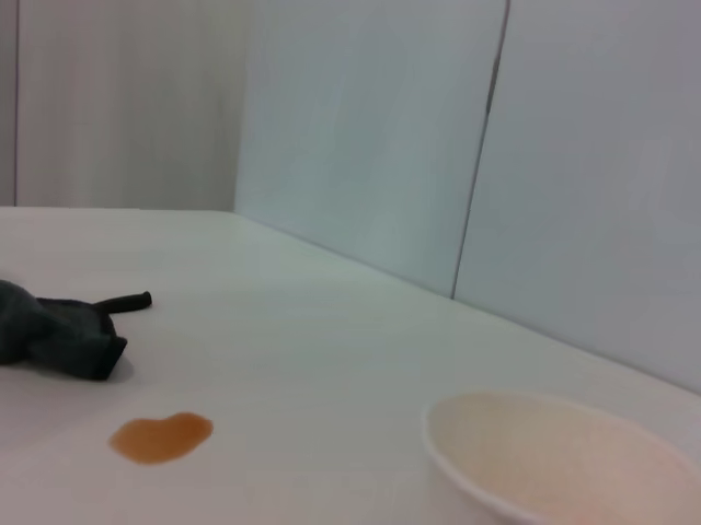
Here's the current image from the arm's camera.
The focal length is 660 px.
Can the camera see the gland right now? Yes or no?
no
What's the depth of the grey panelled wall at (362, 142) in this frame? Give it in millimetres. Reply in plain English.
Close to 696 mm.
